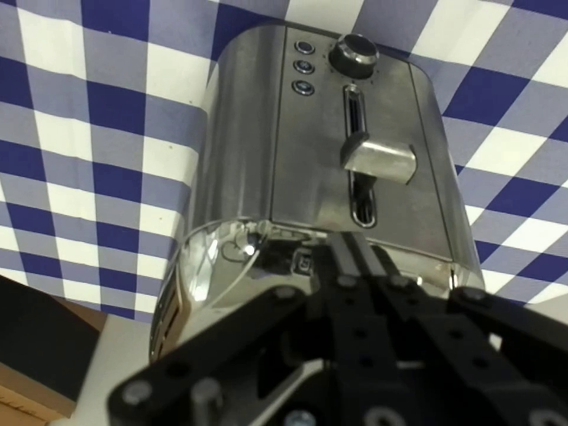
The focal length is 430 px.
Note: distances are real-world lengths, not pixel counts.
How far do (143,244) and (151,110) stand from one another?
0.169 metres

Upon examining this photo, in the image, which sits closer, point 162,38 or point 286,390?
point 286,390

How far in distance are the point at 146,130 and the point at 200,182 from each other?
168mm

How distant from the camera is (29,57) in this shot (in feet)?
0.995

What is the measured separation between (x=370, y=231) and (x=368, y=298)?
5.2 centimetres

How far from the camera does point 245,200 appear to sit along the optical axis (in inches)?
6.76

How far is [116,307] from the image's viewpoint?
543 millimetres

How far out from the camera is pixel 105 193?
15.62 inches

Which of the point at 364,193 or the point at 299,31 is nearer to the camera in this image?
the point at 364,193

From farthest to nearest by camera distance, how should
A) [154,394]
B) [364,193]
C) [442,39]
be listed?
1. [442,39]
2. [364,193]
3. [154,394]

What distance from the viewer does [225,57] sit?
10.11 inches

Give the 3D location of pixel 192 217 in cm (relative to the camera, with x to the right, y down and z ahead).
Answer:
(-4.1, 0.2, 19.0)

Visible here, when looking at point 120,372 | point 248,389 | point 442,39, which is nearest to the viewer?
point 248,389

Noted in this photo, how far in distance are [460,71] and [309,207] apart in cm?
19.6

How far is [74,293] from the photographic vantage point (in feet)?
1.722

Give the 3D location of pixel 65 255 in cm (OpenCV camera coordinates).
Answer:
(-24.1, 4.7, 46.9)

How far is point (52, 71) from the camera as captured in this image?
31.0cm

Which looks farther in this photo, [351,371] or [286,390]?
[286,390]

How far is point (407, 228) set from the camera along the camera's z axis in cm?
17.5

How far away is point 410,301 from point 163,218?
334mm

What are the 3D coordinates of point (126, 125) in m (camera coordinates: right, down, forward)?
(-0.126, -0.070, 0.342)

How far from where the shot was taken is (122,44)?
0.294 meters

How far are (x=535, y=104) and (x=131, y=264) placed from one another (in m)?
0.404
